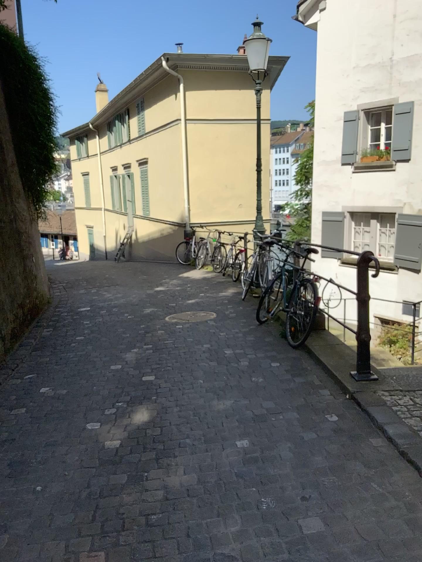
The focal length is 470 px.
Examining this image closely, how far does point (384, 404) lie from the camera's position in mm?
3117

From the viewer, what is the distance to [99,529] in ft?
6.95

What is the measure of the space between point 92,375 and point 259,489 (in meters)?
2.28

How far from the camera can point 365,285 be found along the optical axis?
3400 mm

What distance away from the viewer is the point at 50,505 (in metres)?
2.33

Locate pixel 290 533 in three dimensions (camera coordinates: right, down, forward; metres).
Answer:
(0.33, 1.08, 2.00)

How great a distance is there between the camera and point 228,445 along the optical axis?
2.79 metres

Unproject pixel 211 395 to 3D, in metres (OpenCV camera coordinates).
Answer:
(-0.01, 0.87, 3.56)

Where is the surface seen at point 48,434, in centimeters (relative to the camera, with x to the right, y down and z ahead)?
(-107, 102, 309)

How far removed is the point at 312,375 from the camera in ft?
12.6

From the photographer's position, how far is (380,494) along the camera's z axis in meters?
2.22

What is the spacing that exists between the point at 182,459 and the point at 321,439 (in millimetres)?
814

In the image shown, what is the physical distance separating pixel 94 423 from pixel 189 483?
1.03 m

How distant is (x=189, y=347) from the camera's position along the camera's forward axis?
4.94 meters

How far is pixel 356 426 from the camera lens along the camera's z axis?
2.89 metres

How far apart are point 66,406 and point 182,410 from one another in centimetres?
91
